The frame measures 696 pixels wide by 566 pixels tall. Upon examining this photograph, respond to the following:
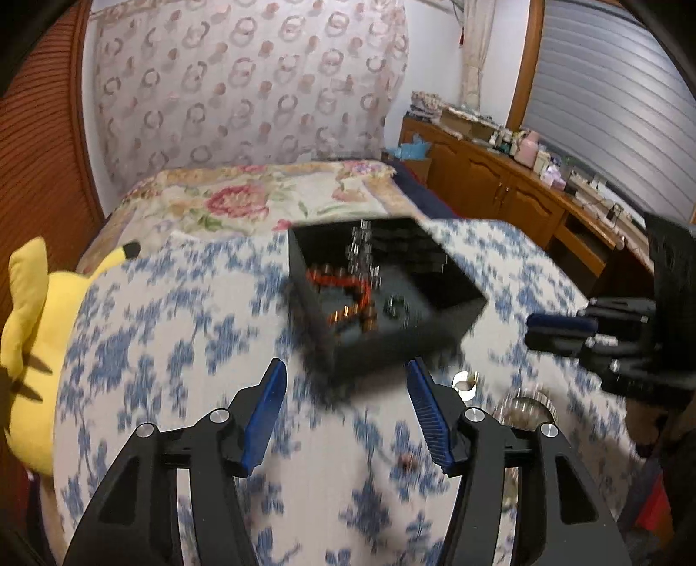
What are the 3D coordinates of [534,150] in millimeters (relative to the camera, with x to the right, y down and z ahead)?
(1131, -882, 1149)

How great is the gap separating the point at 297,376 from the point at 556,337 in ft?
0.61

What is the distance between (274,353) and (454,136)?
1.84 meters

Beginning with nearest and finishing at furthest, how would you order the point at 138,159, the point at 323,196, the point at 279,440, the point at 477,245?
the point at 279,440 → the point at 477,245 → the point at 323,196 → the point at 138,159

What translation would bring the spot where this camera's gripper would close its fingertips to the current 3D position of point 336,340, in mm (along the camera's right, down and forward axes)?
(-6, -10, 17)

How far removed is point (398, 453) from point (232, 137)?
2.02 metres

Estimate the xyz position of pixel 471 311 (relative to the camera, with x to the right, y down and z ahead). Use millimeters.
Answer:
(93, 11, 186)

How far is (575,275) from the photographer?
1031 mm

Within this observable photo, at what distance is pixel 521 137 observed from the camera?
3.931 ft

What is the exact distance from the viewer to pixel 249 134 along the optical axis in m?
1.56

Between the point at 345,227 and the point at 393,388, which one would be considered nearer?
the point at 393,388

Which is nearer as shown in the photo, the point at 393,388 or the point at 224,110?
the point at 393,388

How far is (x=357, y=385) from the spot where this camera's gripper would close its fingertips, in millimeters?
69

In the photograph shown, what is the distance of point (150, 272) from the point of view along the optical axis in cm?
24.1

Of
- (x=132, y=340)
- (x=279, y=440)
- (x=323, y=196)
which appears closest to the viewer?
(x=279, y=440)

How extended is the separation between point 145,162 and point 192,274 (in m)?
1.93

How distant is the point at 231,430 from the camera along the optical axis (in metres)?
0.07

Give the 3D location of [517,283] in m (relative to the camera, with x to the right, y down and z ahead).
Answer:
(0.229, -0.018, 0.309)

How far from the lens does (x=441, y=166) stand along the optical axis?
1636 millimetres

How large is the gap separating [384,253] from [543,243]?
127.5 centimetres

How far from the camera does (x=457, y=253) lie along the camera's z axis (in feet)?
1.09

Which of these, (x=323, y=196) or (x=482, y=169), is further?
(x=482, y=169)

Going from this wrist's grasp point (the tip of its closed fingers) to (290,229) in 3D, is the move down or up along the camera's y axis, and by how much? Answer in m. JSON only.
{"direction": "up", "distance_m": 0.093}

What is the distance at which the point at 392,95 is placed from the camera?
1.64 meters

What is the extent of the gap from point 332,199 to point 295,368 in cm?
91.3

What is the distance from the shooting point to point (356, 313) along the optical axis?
230 mm

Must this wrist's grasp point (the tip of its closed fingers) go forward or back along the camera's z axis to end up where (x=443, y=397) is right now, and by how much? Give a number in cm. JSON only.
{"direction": "back", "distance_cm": 4.2}
